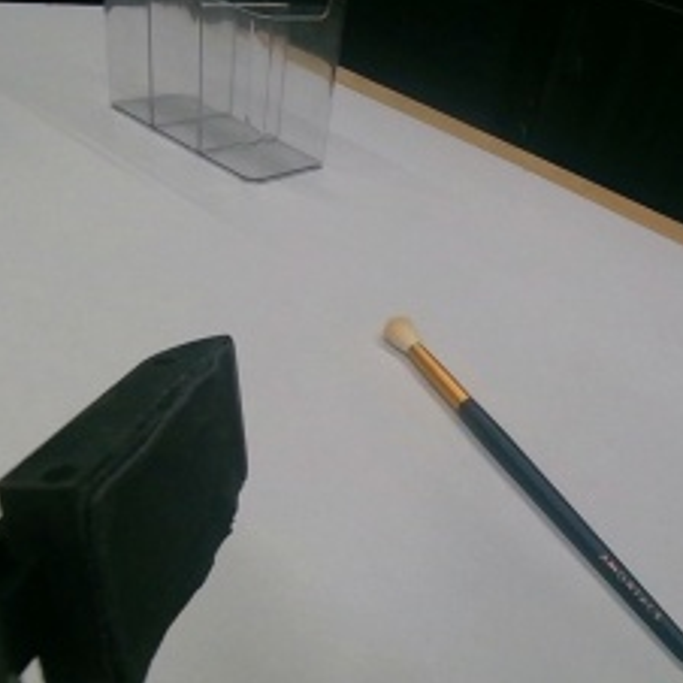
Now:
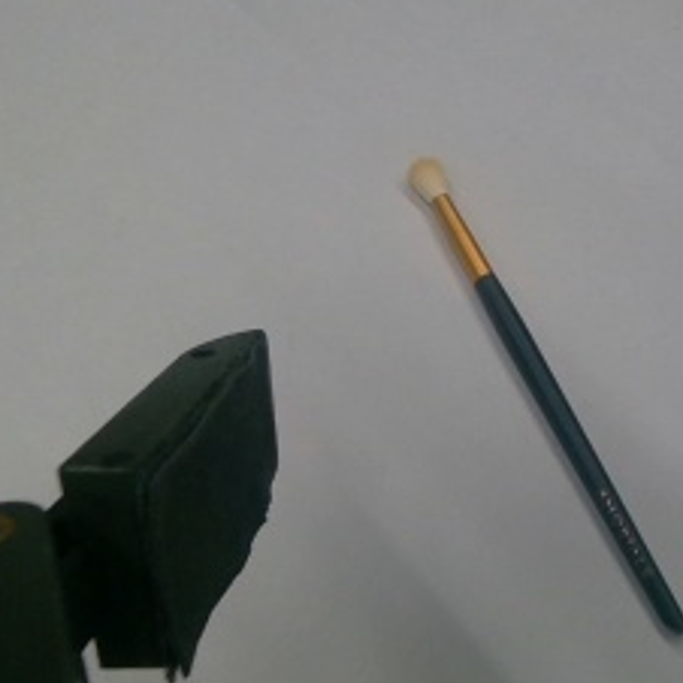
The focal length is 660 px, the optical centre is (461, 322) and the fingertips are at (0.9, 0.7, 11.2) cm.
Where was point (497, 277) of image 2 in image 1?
[477, 402]
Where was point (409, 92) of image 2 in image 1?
[369, 272]
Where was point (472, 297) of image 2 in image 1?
[455, 419]
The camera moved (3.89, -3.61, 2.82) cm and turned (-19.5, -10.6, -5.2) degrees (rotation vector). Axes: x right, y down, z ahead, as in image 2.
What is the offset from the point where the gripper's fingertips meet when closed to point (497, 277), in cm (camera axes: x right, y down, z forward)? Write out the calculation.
Same point in image 1: (477, 402)
Lens distortion: small
Without the rotation = (477, 402) rotated by (19.5, 10.6, 5.2) degrees = (606, 181)
Disparity in x = 606 - 497 = 109 px
Pixels from centre = 606 - 461 = 145 px
Depth = (focal length × move right - pixels from centre × move ahead) / disparity = (660 × 3.89 - 145 × 2.82) / 109 = (2567.4 - 408.9) / 109 = 2158.5 / 109 = 19.8 cm
Right of the camera = (x - centre x) × depth / focal length = (497 - 461) × 19.8 / 660 = 1.1 cm
Down from the camera = (y - centre y) × depth / focal length = (277 - 322) × 19.8 / 660 = -1.4 cm
Offset = (right, down, depth) - fingertips = (1.1, -1.4, 19.8) - (0.9, 0.7, 11.2) = (0.2, -2.1, 8.6) cm
Is that point where the fingertips would close? no
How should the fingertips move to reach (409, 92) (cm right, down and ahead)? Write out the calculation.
Same point in image 1: (369, 272)
Lens distortion: small
Without the rotation = (369, 272) rotated by (19.5, 10.6, 5.2) degrees = (506, 28)
Disparity in x = 506 - 409 = 97 px
Pixels from centre = 506 - 461 = 45 px
Depth = (focal length × move right - pixels from centre × move ahead) / disparity = (660 × 3.89 - 45 × 2.82) / 97 = (2567.4 - 126.9) / 97 = 2440.5 / 97 = 25.2 cm
Right of the camera = (x - centre x) × depth / focal length = (409 - 461) × 25.2 / 660 = -2.0 cm
Down from the camera = (y - centre y) × depth / focal length = (92 - 322) × 25.2 / 660 = -8.8 cm
Offset = (right, down, depth) - fingertips = (-2.0, -8.8, 25.2) - (0.9, 0.7, 11.2) = (-2.9, -9.5, 14.0) cm
Is that point where the fingertips would close? no
